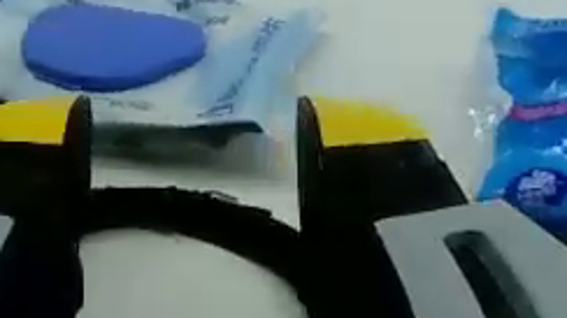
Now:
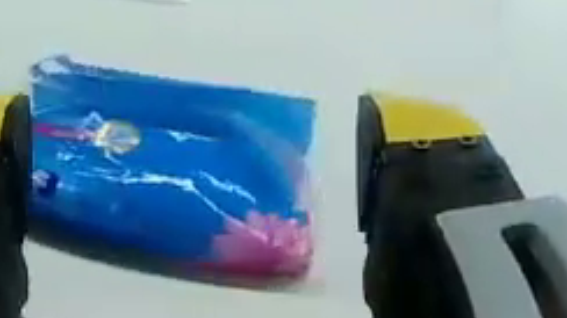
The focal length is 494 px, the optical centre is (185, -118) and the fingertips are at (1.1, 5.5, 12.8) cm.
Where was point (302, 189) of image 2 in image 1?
out of view
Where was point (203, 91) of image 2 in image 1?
out of view
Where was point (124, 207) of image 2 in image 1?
out of view
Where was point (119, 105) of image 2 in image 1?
out of view
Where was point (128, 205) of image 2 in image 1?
out of view
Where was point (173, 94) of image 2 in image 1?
out of view
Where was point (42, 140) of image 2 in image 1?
[523, 130]
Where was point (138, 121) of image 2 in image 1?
out of view
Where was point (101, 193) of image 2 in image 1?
out of view
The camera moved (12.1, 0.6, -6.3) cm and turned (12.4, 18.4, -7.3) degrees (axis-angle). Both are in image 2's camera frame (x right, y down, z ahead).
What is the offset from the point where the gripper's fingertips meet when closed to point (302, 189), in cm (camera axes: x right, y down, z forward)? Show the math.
Same point in image 1: out of view, so can't triangulate
Depth ≈ 15.7 cm
Right of the camera ≈ 4.4 cm
Down from the camera ≈ 11.7 cm
From the fingertips = (right, down, depth) - fingertips = (4.4, 11.7, 15.7) - (1.1, 5.5, 12.8) = (3.3, 6.2, 2.9) cm
Would closing now pinch that exact spot? no
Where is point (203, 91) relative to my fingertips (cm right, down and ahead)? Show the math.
Same point in image 1: out of view, so can't triangulate
Depth ≈ 19.9 cm
Right of the camera ≈ 0.8 cm
Down from the camera ≈ 9.0 cm
From the fingertips = (right, down, depth) - fingertips = (0.8, 9.0, 19.9) - (1.1, 5.5, 12.8) = (-0.3, 3.5, 7.1) cm
Would closing now pinch that exact spot? no
